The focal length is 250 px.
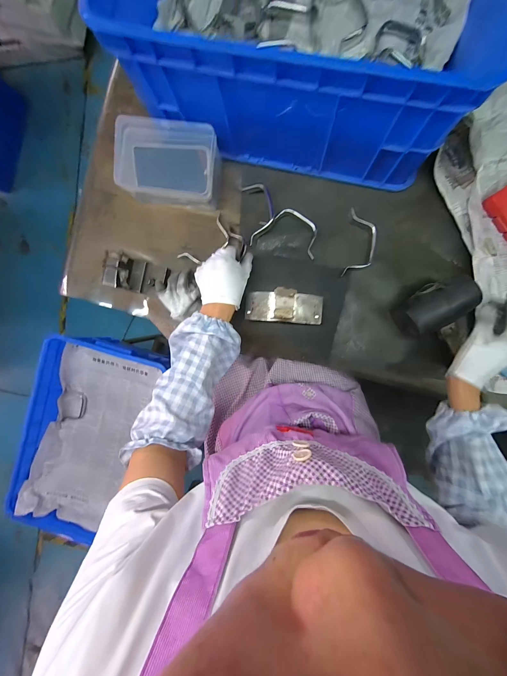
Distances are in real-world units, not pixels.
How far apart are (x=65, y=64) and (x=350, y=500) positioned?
7.823ft

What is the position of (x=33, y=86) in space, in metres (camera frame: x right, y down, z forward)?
(-1.272, -1.457, 1.438)

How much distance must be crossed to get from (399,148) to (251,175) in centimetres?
26.1

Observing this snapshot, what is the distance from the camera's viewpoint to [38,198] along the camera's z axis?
1604 millimetres

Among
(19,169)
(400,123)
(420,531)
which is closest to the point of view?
(420,531)

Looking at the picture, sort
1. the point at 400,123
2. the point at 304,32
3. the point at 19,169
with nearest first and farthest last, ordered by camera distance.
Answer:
the point at 400,123, the point at 304,32, the point at 19,169

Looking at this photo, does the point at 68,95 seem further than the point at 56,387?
Yes

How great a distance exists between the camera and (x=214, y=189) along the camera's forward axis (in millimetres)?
469

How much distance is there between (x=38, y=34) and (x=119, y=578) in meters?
2.322

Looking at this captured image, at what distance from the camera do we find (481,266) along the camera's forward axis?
17.12 inches

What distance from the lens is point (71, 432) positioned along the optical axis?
0.773 m

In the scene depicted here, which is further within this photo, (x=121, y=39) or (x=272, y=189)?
(x=272, y=189)

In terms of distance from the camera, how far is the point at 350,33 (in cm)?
39.6

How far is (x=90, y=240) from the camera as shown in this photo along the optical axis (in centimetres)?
52.9

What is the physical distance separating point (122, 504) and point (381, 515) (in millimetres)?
261

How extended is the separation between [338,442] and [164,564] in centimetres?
22.9

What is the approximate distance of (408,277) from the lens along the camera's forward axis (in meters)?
0.474

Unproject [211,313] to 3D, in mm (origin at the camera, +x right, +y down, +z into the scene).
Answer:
(-68, -39, 400)

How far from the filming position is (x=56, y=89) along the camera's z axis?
1.471 meters

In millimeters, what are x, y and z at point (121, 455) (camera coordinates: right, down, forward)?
(-189, 169, 358)

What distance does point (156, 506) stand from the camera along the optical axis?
0.869 feet

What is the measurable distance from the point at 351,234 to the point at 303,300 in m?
0.191

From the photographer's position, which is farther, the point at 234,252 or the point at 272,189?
the point at 272,189
